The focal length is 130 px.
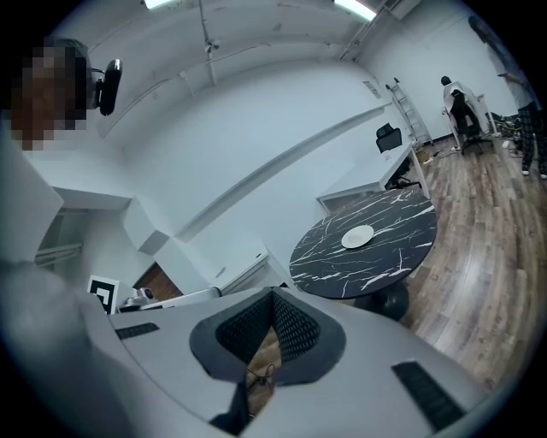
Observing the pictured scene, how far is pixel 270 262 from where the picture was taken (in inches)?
42.60

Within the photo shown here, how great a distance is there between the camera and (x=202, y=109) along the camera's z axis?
4.222 feet

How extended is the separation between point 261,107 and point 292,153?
2.643ft

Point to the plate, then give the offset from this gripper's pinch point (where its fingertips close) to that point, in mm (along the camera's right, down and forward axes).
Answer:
(358, 237), offset (387, 25, 413)

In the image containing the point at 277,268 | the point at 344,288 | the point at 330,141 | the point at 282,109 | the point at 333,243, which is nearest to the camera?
the point at 344,288

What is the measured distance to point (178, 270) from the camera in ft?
4.350

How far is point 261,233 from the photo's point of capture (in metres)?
1.608

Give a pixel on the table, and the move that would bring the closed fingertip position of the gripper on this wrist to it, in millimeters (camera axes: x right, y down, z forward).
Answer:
[389,261], offset (374, 78, 214)

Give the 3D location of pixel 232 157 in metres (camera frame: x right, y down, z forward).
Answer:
(-0.505, -0.747, 1.419)

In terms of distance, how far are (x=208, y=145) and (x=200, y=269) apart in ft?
5.159

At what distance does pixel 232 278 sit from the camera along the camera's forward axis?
1082mm

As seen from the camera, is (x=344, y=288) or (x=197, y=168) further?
(x=197, y=168)

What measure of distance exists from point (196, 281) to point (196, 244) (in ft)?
1.554

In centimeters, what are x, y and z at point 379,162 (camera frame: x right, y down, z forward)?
(112.3, -61.3, 109.3)

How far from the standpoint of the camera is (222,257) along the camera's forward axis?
152.4cm

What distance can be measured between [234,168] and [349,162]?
178.1 cm

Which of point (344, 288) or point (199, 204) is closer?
point (344, 288)

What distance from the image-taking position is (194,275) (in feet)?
4.500

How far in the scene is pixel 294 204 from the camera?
65.97 inches
